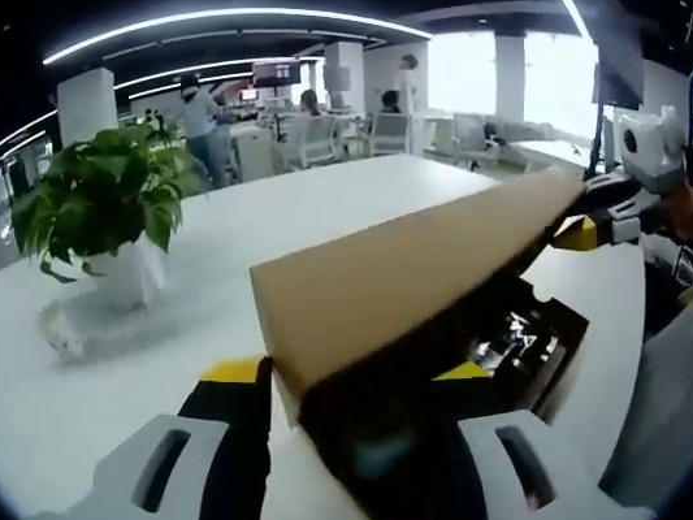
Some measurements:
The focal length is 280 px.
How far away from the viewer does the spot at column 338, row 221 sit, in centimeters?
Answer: about 64.5 cm
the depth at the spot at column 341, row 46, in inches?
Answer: about 199.4 in
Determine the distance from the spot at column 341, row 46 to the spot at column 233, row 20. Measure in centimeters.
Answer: about 283.3 cm
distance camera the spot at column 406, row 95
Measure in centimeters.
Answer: about 292.8 cm
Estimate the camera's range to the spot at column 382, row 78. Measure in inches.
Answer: about 224.4 in
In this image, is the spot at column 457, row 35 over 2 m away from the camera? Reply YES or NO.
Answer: YES
